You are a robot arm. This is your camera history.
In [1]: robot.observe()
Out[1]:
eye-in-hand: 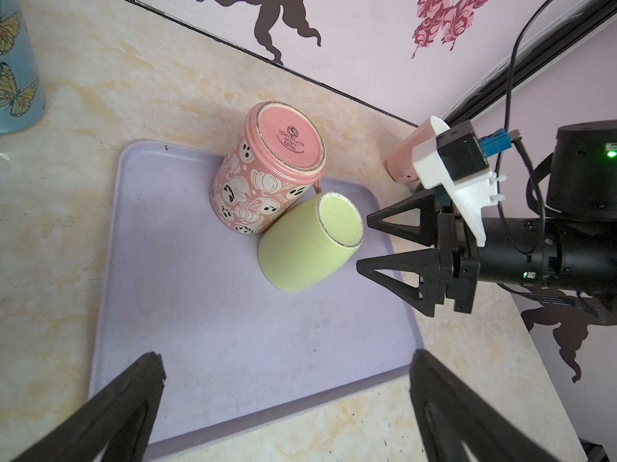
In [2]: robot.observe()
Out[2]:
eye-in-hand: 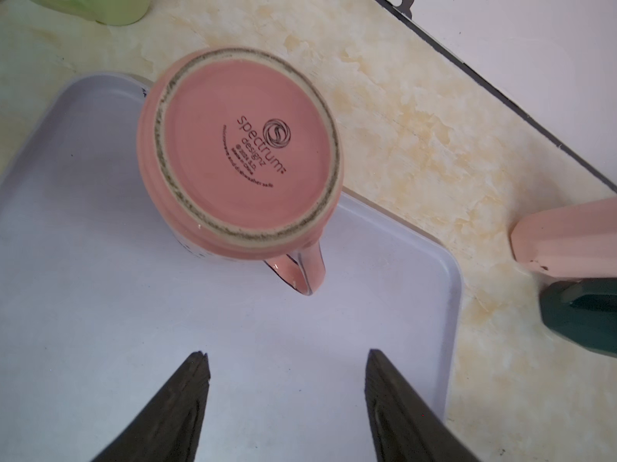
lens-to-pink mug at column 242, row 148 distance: 0.097 m.
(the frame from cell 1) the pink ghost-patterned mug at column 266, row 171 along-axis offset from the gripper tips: 0.146 m.
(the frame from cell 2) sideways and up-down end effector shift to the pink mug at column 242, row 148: 0.015 m to the left and 0.067 m up.
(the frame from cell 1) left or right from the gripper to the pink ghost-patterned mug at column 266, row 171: Left.
